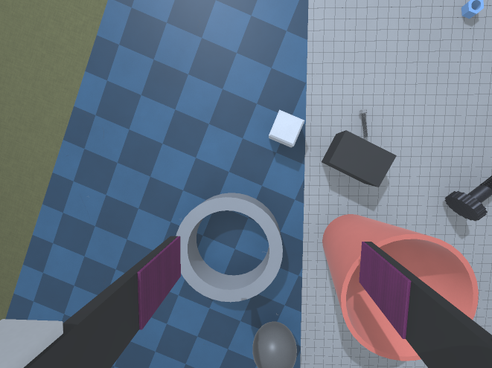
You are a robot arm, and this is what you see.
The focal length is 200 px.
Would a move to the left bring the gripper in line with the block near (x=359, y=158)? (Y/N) N
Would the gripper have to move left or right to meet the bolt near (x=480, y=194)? Right
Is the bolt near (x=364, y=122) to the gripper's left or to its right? Right
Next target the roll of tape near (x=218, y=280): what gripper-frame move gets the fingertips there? 4.9 cm left; 6.8 cm down; 9.0 cm forward
